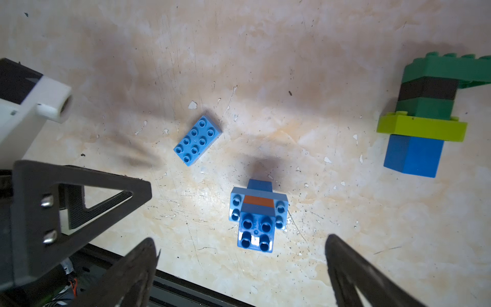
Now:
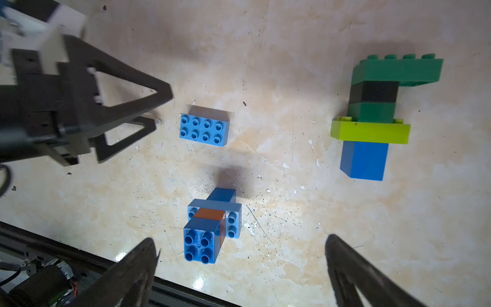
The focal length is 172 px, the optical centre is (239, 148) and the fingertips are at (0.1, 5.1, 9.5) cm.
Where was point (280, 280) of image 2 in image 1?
[310, 282]
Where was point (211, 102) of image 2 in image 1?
[255, 89]
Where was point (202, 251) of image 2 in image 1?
[260, 237]
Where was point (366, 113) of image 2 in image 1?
[423, 109]
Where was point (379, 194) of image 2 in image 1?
[421, 194]
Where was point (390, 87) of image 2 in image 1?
[450, 84]
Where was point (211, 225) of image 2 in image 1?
[268, 211]
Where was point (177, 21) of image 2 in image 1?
[227, 2]
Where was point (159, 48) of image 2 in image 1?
[204, 29]
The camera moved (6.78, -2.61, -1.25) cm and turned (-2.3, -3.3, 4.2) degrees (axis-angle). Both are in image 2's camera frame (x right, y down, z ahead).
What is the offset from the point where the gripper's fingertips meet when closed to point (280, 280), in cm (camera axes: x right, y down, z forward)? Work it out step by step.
Same point in image 1: (310, 282)
Lens distortion: small
Corrected for the turn = (310, 282) rotated by (2.3, 3.3, -4.2) degrees = (329, 269)
Parallax in x = 329 - 280 = 49 px
Pixels from centre = 329 - 239 = 90 px
Depth = (focal length × move right - pixels from centre × move ahead) / parallax = (172 × 6.78 - 90 × (-1.25)) / 49 = (1166.16 - (-112.5)) / 49 = 1278.66 / 49 = 26.1 cm
Right of the camera ≈ 6.2 cm
Down from the camera ≈ 18.8 cm
Offset = (right, down, depth) - fingertips = (6.2, 18.8, 26.1) - (0.1, 5.1, 9.5) = (6.1, 13.7, 16.6) cm
Between the fingers? no
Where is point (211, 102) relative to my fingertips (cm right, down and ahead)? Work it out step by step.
Same point in image 1: (255, 89)
Lens distortion: small
Corrected for the turn = (255, 89) rotated by (2.3, 3.3, -4.2) degrees = (261, 79)
Parallax in x = 261 - 211 = 50 px
Pixels from centre = 261 - 239 = 22 px
Depth = (focal length × move right - pixels from centre × move ahead) / parallax = (172 × 6.78 - 22 × (-1.25)) / 50 = (1166.16 - (-27.5)) / 50 = 1193.66 / 50 = 23.9 cm
Right of the camera ≈ -3.9 cm
Down from the camera ≈ -5.9 cm
Offset = (right, down, depth) - fingertips = (-3.9, -5.9, 23.9) - (0.1, 5.1, 9.5) = (-4.0, -11.0, 14.4) cm
Between the fingers? no
